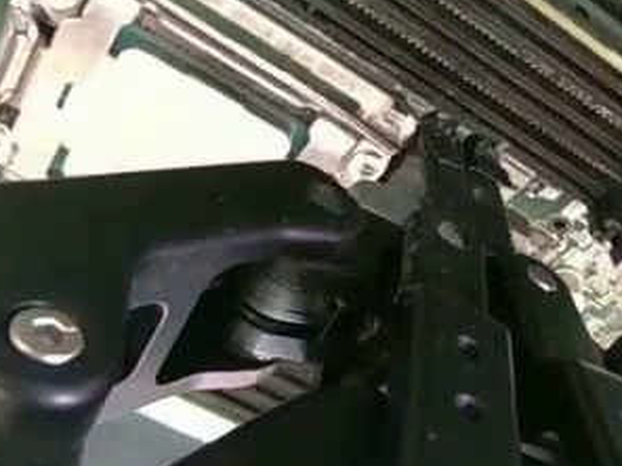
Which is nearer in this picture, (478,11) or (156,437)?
(478,11)

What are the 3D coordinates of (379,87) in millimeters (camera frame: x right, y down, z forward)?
(14, -29, 166)

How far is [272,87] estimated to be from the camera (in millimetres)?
168

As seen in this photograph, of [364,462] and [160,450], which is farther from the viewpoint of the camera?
[160,450]

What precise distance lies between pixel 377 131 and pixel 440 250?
0.06m

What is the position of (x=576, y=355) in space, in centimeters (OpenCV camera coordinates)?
(3.4, 1.6, 10.4)

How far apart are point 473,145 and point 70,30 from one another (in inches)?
3.16

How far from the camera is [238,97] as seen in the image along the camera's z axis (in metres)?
0.17

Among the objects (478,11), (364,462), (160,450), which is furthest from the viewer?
(160,450)

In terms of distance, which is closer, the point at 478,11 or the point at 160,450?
the point at 478,11

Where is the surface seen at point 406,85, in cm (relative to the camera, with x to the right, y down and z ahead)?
(1.9, -2.9, 16.4)

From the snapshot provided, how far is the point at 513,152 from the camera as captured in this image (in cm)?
16.8

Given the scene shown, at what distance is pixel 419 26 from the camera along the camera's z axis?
0.503 ft

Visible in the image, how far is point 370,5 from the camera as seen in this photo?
153 millimetres

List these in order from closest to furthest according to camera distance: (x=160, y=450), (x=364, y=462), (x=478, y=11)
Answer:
1. (x=364, y=462)
2. (x=478, y=11)
3. (x=160, y=450)

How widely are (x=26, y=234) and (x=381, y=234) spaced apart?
0.175 feet

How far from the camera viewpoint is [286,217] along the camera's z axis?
4.03 inches

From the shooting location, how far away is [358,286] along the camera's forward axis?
11.4 centimetres

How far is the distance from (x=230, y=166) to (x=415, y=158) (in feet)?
0.17

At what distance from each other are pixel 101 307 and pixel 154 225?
0.050ft

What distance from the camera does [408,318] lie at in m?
0.09

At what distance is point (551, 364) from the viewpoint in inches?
3.88
